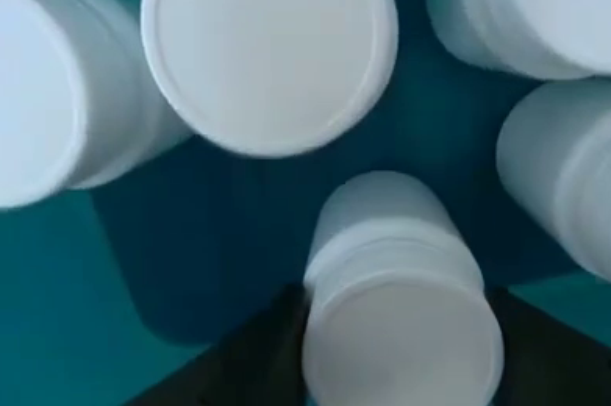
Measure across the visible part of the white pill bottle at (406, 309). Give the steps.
Physical span ≈ 3.0 cm
Edges: (311, 309), (491, 309)
Span in pixels = 491 − 311 = 180 px
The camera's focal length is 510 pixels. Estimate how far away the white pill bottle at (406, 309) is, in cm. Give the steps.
Depth = focal length × physical span ÷ span in pixels = 510 × 3.0 ÷ 180 = 8.5 cm
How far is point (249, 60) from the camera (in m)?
0.068
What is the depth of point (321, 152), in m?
0.146
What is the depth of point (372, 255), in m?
0.090
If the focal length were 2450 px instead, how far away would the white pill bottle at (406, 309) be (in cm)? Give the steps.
Depth = focal length × physical span ÷ span in pixels = 2450 × 3.0 ÷ 180 = 40.8 cm
